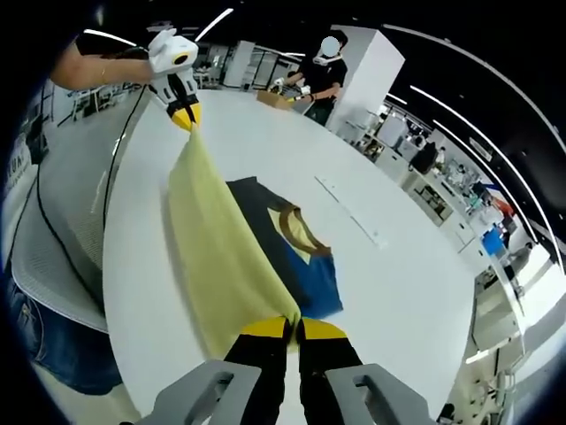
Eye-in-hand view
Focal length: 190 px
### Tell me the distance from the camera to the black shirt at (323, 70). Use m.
About 1.120 meters.

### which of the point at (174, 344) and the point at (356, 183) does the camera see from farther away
The point at (356, 183).

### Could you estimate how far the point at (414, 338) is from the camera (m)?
About 0.283 meters.

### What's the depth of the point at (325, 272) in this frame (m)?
About 0.324 meters.

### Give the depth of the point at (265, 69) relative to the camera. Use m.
About 4.357 meters.

